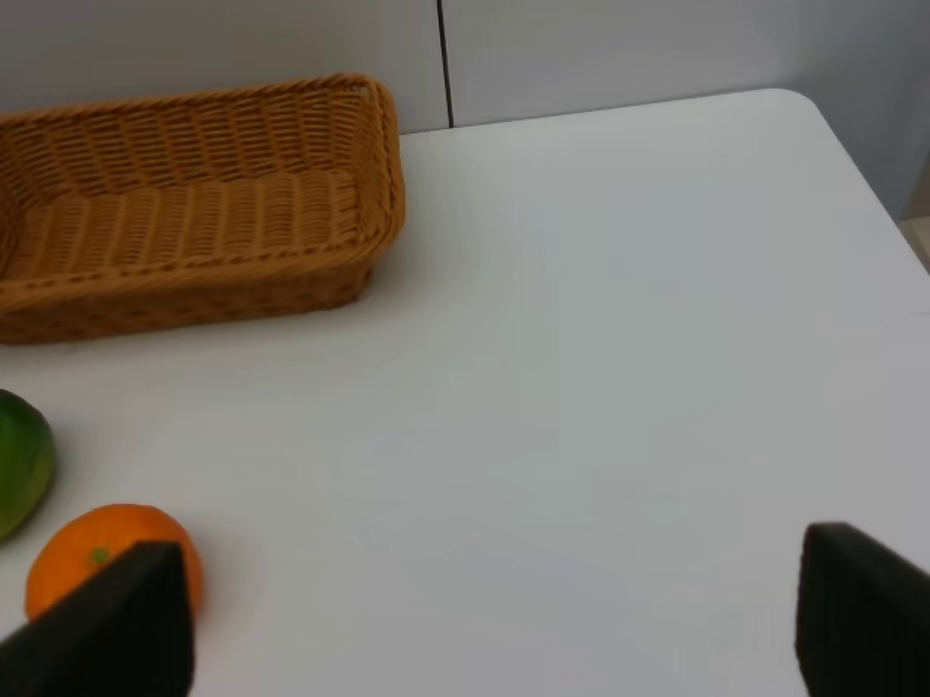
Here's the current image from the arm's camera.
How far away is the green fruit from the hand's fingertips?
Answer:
Looks like 38.0 centimeters.
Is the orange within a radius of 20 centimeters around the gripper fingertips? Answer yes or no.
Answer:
No.
